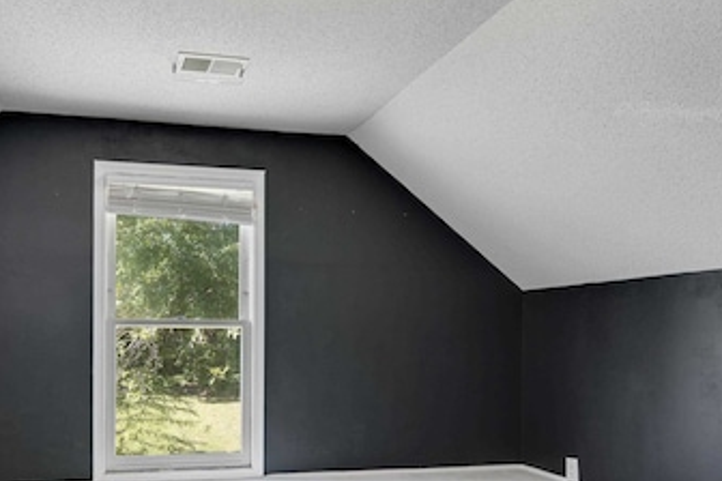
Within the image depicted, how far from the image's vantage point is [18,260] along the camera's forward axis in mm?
3813

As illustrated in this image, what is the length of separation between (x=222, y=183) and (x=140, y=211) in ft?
1.55

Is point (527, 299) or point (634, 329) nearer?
point (634, 329)

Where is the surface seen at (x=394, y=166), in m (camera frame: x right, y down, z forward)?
(0.17, -0.40, 4.46)

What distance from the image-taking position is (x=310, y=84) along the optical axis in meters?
3.61

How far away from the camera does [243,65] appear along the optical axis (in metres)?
3.33

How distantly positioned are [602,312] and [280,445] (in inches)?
70.6

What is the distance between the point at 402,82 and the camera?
361 centimetres

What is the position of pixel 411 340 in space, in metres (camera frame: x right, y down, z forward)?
(0.28, 0.57, 4.57)

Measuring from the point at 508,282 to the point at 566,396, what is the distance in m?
0.76

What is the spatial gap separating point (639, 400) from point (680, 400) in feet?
0.81

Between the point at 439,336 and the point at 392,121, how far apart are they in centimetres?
132

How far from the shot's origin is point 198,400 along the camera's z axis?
4.15 m

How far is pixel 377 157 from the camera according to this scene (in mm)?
4509

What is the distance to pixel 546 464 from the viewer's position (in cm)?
449

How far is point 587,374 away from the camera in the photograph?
4.24 meters

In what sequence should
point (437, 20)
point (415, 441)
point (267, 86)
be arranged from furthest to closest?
point (415, 441)
point (267, 86)
point (437, 20)

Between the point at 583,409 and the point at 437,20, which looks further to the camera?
the point at 583,409

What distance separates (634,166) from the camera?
321cm

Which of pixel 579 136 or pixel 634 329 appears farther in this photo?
pixel 634 329

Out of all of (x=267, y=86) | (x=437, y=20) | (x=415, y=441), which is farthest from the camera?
(x=415, y=441)

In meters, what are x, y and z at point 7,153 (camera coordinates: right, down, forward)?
(-1.80, -0.45, 3.86)

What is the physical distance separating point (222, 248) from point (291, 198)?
47cm
